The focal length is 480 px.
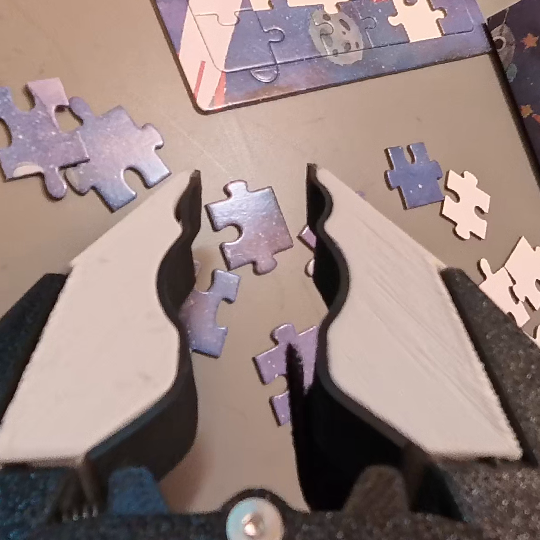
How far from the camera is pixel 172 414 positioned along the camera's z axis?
7.3 centimetres

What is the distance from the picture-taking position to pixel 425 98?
0.834 ft

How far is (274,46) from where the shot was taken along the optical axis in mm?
210

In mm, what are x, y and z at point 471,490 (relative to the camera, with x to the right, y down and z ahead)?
(24, 26, 62)

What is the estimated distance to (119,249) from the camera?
99mm

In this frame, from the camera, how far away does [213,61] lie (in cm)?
19.4

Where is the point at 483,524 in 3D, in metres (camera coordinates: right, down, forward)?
(0.024, 0.029, 0.060)

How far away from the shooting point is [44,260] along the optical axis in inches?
6.03

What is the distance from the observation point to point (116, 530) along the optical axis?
0.178 feet

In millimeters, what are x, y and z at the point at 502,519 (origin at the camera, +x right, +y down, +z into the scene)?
(27, 28, 60)

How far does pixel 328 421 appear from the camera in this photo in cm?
7.7

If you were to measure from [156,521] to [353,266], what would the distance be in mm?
57

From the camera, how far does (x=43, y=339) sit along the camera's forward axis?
0.261 ft
